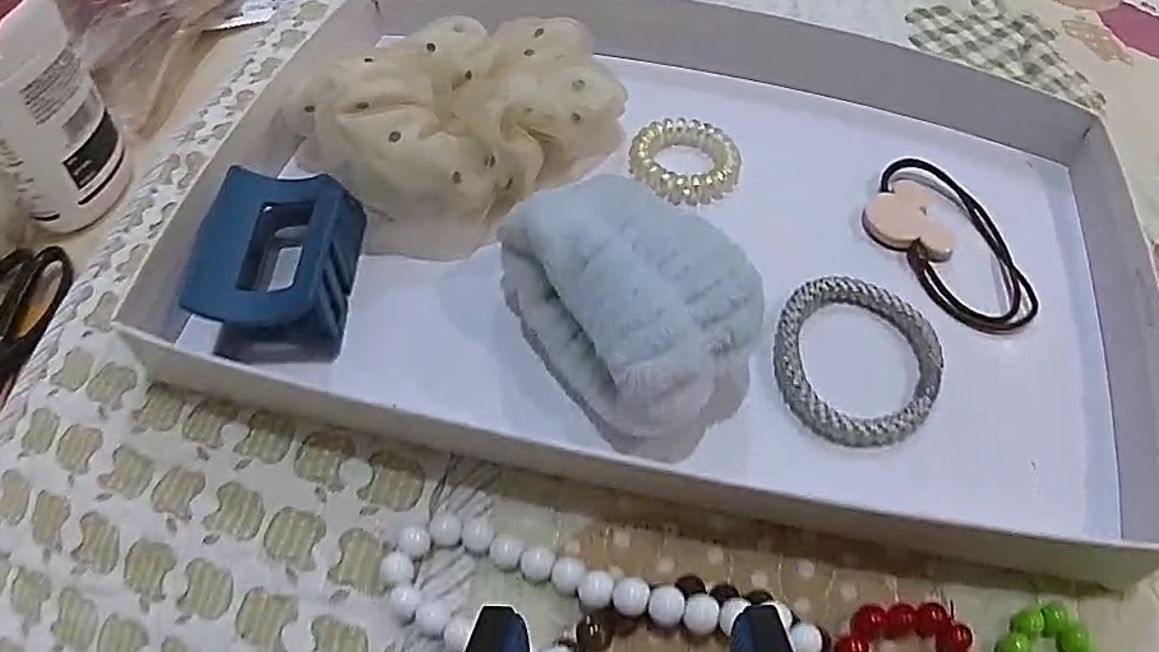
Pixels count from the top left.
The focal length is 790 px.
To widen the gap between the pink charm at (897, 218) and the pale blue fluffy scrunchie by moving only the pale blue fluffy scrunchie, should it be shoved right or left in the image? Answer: Left.
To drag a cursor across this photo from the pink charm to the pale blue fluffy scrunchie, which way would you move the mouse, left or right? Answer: Left.
